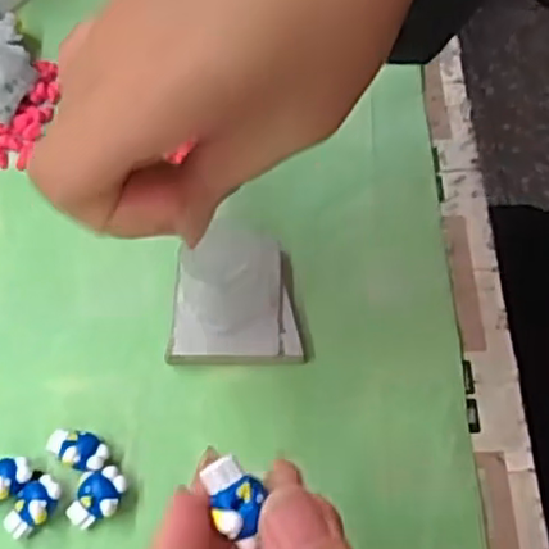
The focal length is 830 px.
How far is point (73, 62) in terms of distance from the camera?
21.5 centimetres

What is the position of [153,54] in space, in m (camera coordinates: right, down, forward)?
(-0.030, -0.054, 0.201)

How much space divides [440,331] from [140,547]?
0.440 ft

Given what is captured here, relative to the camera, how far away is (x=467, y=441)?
300 millimetres

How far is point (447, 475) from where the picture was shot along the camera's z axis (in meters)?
0.294

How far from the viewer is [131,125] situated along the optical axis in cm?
20.1

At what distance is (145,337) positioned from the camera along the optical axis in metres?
0.316

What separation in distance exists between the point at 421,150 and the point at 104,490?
0.620 feet

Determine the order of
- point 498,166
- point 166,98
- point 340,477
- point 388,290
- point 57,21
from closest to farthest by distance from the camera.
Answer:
point 166,98 < point 340,477 < point 388,290 < point 57,21 < point 498,166

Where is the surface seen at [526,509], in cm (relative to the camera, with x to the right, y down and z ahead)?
(8.5, 8.0, 29.0)

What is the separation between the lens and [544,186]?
1174mm

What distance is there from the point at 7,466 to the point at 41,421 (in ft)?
0.070

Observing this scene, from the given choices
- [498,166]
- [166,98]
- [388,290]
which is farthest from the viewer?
[498,166]

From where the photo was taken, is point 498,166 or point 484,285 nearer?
point 484,285

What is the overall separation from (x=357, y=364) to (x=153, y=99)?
0.147 m

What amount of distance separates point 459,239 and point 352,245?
43 millimetres

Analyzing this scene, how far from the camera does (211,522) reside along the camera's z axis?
0.628ft

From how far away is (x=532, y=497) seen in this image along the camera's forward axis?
29.1 centimetres

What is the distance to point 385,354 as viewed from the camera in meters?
0.313

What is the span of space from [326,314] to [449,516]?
0.084 meters

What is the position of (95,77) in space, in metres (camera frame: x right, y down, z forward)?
(-0.045, -0.050, 0.206)

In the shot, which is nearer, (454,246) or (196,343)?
(196,343)

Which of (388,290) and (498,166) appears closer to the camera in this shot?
(388,290)
